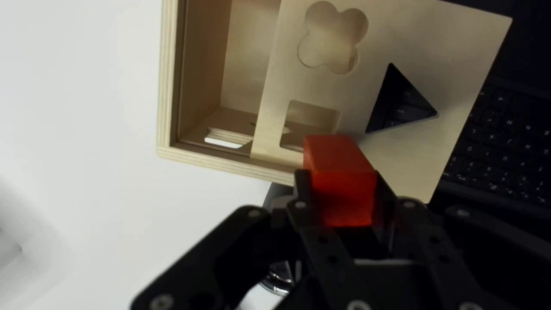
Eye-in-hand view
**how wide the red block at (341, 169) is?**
About 3.0 cm, judging by the image.

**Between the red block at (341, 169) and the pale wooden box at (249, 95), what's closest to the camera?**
The nearer one is the red block.

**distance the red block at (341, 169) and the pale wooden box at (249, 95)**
That's roughly 20.6 cm.

